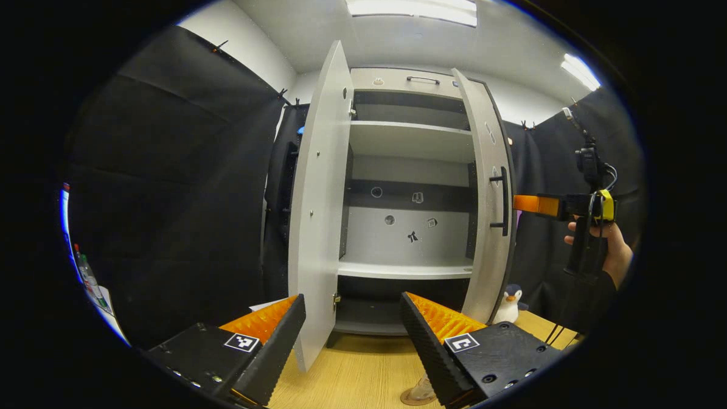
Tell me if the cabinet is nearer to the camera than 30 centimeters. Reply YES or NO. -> NO
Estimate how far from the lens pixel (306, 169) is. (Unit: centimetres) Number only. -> 22.8
